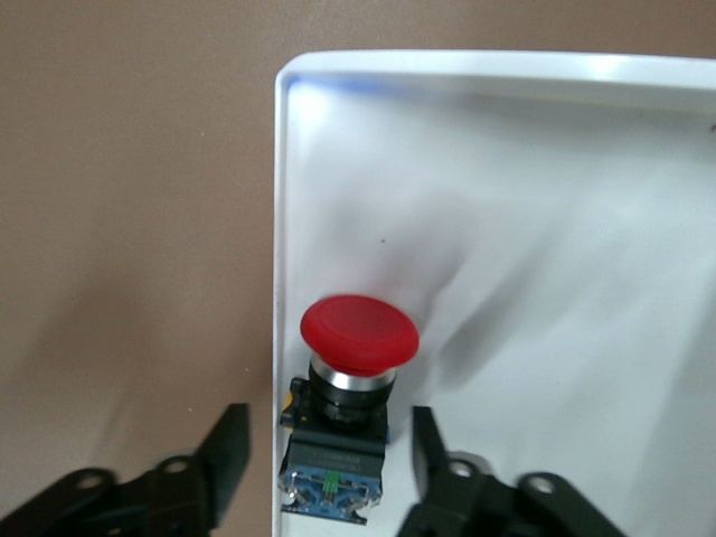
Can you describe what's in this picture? A red mushroom-head push button with a black and blue base sits in a white tray on a brown surface, with two black gripper fingers at the bottom of the frame.
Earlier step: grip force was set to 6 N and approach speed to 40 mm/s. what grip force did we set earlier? 6 N
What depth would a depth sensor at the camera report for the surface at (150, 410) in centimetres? The depth is 35.3 cm.
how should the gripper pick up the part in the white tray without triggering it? grip the body sides, don't press the top
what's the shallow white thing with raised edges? a tray
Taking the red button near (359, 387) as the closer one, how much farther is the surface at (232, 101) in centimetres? 12.8 cm behind.
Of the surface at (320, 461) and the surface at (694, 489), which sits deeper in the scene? The surface at (694, 489), by depth.
